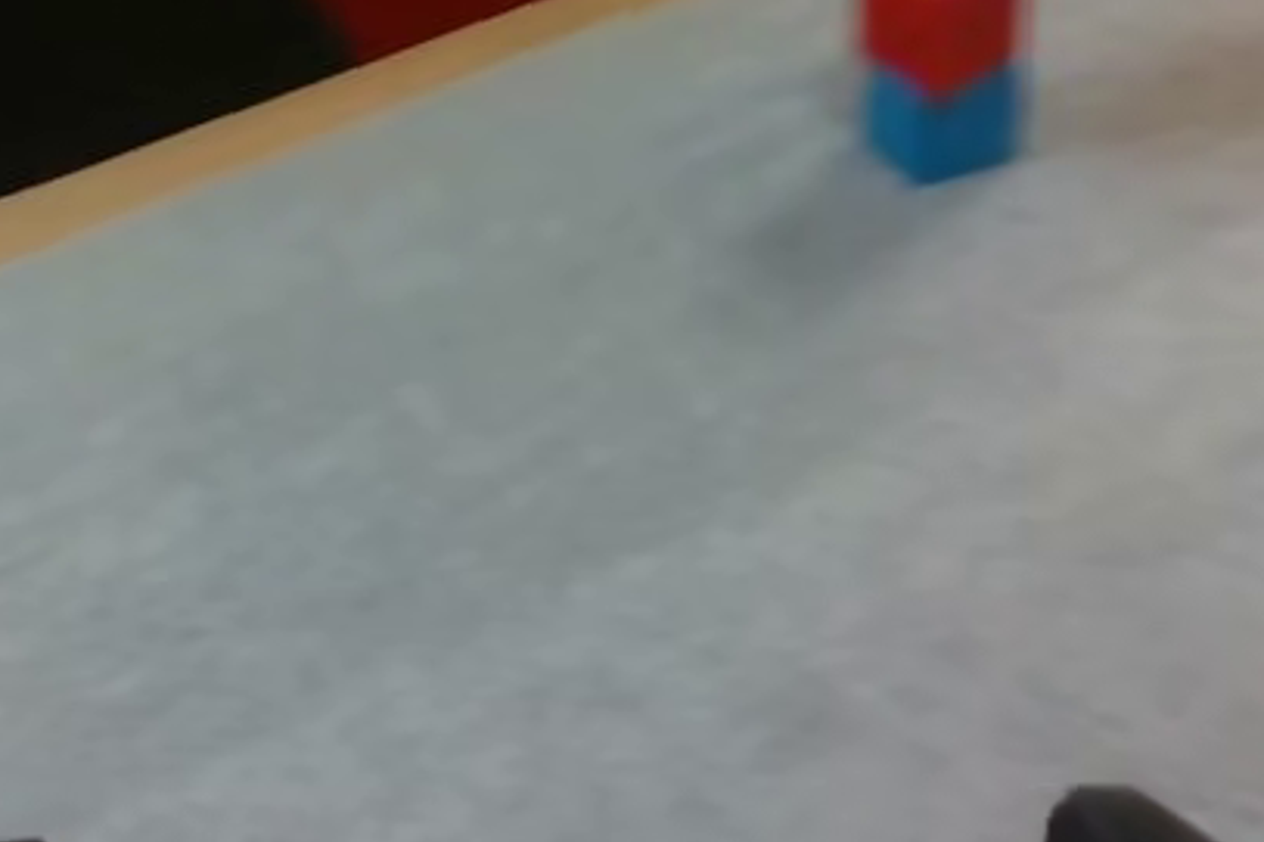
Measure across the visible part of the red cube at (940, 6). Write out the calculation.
Real size ≈ 5.0 cm
Opposite edges: (861, 6), (1020, 6)
Size in pixels = 1020 - 861 = 159 px
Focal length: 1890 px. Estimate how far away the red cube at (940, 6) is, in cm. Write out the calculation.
Depth = focal length × real size / size in pixels = 1890 × 5.0 / 159 = 59.4 cm
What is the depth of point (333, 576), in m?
0.537
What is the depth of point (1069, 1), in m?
0.726
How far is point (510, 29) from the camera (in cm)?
75.1
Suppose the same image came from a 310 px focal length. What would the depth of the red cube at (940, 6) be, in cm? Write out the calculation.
Depth = focal length × real size / size in pixels = 310 × 5.0 / 159 = 9.7 cm
